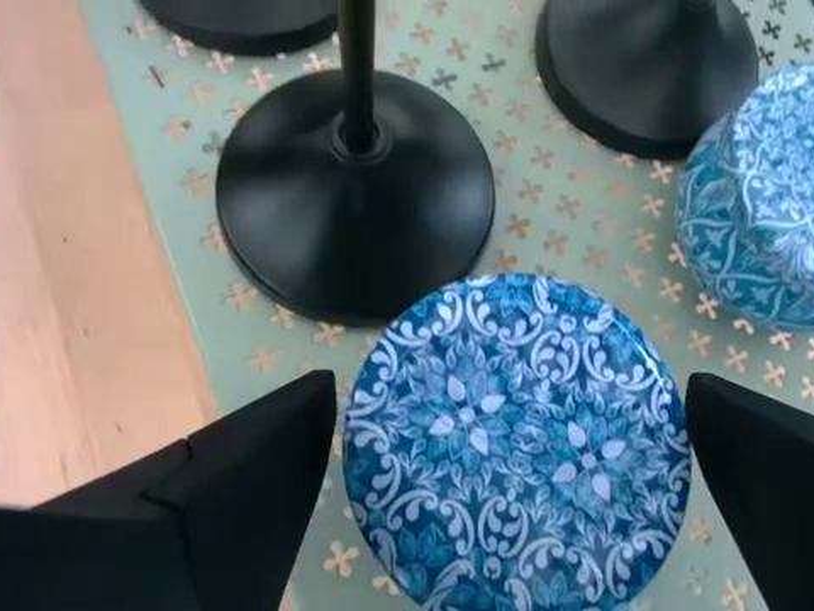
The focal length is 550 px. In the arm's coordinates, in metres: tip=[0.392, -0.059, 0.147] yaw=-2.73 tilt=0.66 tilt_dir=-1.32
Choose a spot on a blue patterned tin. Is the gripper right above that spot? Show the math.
Blue patterned tin: at (512, 423)
Where the gripper would land: (518, 394)
Gap right in the image ≈ -0.005 m
Gap up in the image ≈ -0.007 m
Image right, in the arm's axes = (cos(yaw), sin(yaw)) = (cos(-2.73), sin(-2.73)) = (-0.916, -0.400)
Image up, in the arm's axes = (-sin(yaw), cos(yaw)) = (0.400, -0.916)
Move = gap right × image right + gap up × image up = -0.005 × (-0.916, -0.400) + (-0.007) × (0.400, -0.916) = (0.002, 0.008) m
Target = tip + move = (0.392, -0.059) + (0.002, 0.008) = (0.394, -0.051) m
Distance to move = √(0.002² + 0.008²) = 0.008 m
Lined up (within 0.02 m)? 0.008 < 0.02, so yes
